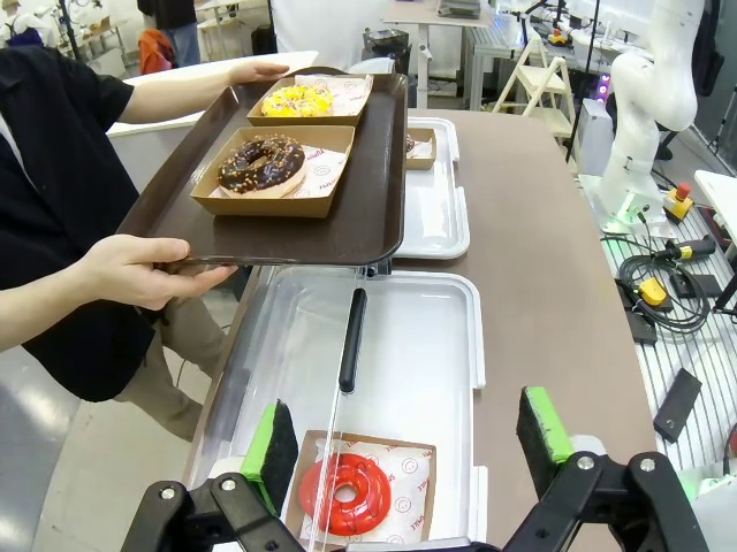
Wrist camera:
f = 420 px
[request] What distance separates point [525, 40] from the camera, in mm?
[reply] Point [525, 40] sits about 1789 millimeters away.
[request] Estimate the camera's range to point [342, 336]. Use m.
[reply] It's about 0.553 meters away.
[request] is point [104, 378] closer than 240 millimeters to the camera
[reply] no
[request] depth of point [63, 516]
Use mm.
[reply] Maybe 1086 millimeters.
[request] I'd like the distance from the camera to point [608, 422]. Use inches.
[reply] Close to 17.8 inches.
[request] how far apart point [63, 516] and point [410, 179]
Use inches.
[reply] Roughly 65.4 inches in a straight line.
